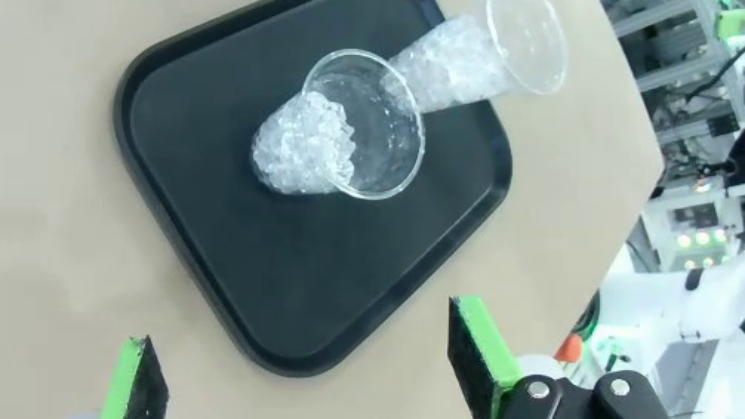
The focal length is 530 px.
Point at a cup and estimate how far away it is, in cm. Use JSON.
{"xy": [348, 136], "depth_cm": 37.0}
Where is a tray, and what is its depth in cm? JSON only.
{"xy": [299, 273], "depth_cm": 41.2}
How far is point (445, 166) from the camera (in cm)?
50.5
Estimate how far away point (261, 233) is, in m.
0.40
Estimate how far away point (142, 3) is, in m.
0.38
